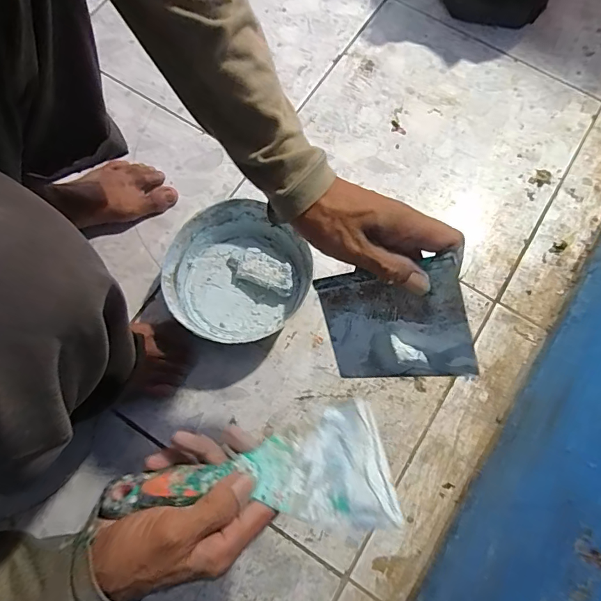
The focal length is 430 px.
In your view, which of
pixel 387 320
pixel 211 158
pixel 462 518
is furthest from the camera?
pixel 211 158

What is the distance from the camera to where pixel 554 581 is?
12.35 inches

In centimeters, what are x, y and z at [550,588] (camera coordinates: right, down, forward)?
(18.3, 21.1, 31.3)

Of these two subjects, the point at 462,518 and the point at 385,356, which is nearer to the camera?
the point at 385,356

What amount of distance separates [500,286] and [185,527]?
1.690 ft

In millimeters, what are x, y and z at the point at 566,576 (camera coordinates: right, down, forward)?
(191, 198, 307)

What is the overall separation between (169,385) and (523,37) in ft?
2.627

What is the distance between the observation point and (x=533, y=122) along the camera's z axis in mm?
685

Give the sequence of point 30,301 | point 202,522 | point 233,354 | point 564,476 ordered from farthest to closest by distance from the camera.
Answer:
1. point 233,354
2. point 564,476
3. point 202,522
4. point 30,301

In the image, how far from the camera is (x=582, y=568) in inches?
11.75

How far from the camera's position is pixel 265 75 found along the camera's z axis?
27.1cm

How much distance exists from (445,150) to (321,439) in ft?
1.709

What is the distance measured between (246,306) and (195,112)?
301 mm

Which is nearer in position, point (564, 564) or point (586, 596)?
point (586, 596)

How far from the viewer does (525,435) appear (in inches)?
18.87

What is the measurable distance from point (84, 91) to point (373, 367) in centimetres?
38.8

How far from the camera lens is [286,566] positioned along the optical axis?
0.501m

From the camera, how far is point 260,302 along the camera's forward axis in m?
0.583

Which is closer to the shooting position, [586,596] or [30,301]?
[30,301]

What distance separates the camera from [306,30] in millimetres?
729

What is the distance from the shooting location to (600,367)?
0.429 metres

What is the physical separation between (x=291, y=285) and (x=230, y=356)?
4.90 inches

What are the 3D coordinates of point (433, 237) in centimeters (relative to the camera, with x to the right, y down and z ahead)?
(9.0, -4.3, 28.9)
